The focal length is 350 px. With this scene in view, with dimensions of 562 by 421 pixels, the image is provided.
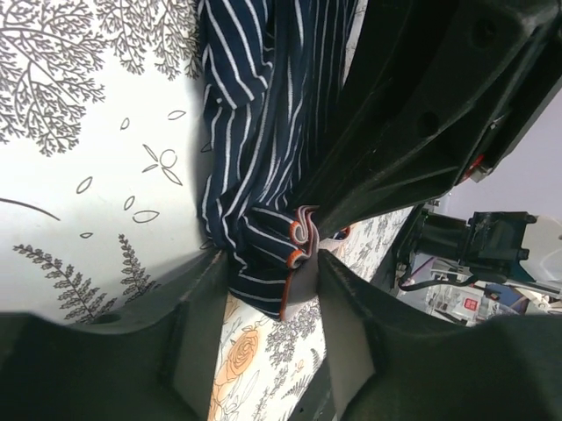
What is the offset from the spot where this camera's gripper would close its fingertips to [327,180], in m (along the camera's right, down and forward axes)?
(0.027, -0.034, 0.014)

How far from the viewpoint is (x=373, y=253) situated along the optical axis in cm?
35.6

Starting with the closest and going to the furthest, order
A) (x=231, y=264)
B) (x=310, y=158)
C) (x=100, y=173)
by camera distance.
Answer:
1. (x=100, y=173)
2. (x=231, y=264)
3. (x=310, y=158)

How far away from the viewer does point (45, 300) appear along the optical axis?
94mm

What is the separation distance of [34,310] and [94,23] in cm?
7.8

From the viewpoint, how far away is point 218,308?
13.2 centimetres

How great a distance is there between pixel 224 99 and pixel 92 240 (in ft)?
0.207

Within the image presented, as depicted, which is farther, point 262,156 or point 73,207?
point 262,156

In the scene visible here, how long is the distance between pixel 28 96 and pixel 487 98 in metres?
0.140

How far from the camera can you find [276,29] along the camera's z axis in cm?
12.4

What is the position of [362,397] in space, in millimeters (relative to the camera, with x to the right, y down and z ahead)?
(19, 40, 75)

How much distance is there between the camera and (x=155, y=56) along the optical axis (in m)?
0.105

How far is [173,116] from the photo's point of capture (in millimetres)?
115

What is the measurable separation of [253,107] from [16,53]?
70 millimetres

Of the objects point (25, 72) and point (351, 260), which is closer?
point (25, 72)

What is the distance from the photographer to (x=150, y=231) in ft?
0.388

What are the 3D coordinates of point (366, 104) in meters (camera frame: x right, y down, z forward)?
(0.038, -0.045, 0.143)

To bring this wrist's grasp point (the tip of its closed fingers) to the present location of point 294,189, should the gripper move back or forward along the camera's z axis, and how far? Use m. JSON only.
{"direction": "forward", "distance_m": 0.020}

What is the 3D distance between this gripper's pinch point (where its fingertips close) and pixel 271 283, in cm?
1.4

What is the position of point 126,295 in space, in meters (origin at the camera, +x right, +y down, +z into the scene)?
(-0.050, 0.028, 0.116)

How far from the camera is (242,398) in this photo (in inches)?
7.81

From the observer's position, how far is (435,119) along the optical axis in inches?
4.93

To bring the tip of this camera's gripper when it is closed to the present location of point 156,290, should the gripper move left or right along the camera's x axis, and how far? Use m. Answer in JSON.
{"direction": "left", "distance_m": 0.031}

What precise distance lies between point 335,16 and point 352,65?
2.9 centimetres

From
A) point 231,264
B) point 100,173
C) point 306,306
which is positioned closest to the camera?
point 100,173

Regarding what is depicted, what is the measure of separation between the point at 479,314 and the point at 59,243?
89.7cm
